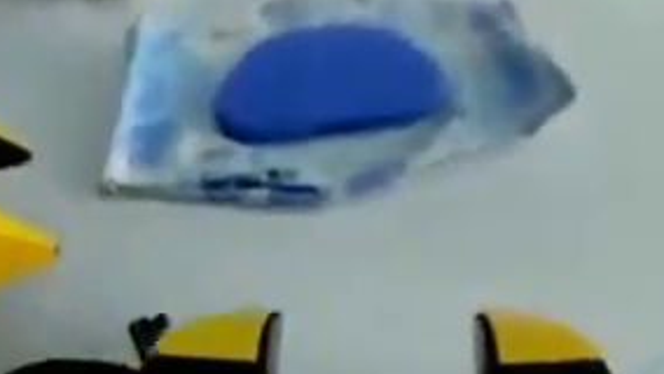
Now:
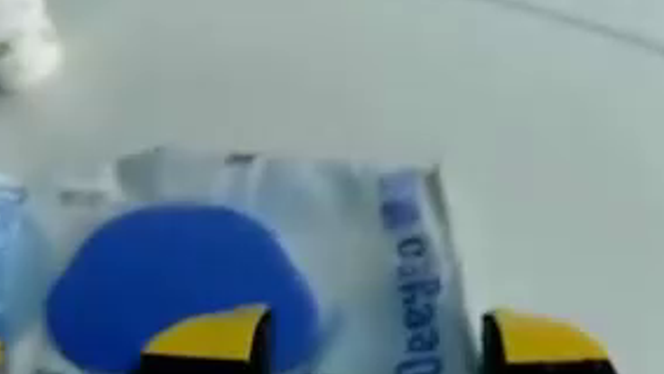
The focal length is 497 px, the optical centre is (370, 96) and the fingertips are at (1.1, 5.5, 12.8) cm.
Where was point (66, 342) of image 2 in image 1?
[239, 122]
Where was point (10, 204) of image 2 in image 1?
[166, 41]
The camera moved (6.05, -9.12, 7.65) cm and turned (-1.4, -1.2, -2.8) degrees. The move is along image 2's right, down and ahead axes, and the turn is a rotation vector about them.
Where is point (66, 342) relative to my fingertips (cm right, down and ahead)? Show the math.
Same point in image 1: (239, 122)
Lens distortion: too large to triangulate
Depth by eye ≈ 14.7 cm
Right of the camera ≈ -11.6 cm
Down from the camera ≈ 9.4 cm
From the fingertips = (right, down, depth) − fingertips = (-11.6, 9.4, 14.7) − (1.1, 5.5, 12.8) = (-12.7, 3.9, 1.9) cm
Between the fingers? no
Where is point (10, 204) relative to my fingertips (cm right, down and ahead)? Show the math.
Same point in image 1: (166, 41)
Lens distortion: too large to triangulate
Depth by eye ≈ 18.1 cm
Right of the camera ≈ -16.6 cm
Down from the camera ≈ 5.0 cm
From the fingertips = (right, down, depth) − fingertips = (-16.6, 5.0, 18.1) − (1.1, 5.5, 12.8) = (-17.7, -0.5, 5.3) cm
Between the fingers? no
